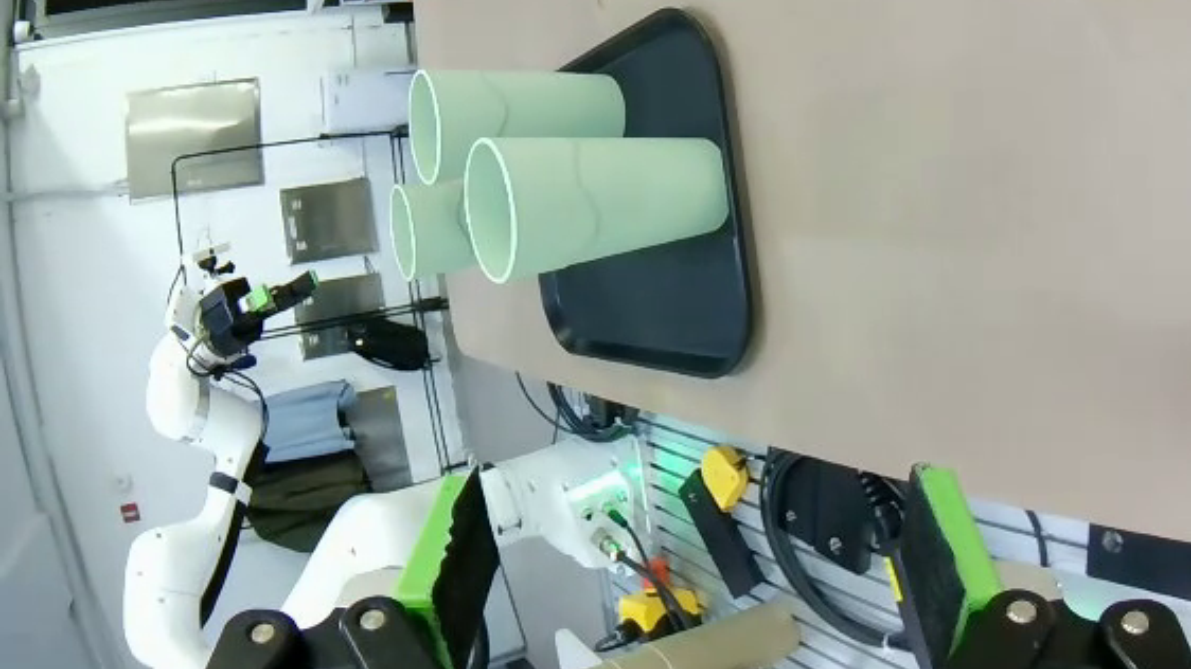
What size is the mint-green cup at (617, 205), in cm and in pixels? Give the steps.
Physical span ≈ 17.0 cm
Edges: (466, 212), (728, 201)
Span in pixels = sqrt((728 - 466)^2 + (212 - 201)^2) = 262 px
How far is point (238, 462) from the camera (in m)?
0.940
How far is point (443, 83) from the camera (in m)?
0.517
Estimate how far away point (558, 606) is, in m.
3.628
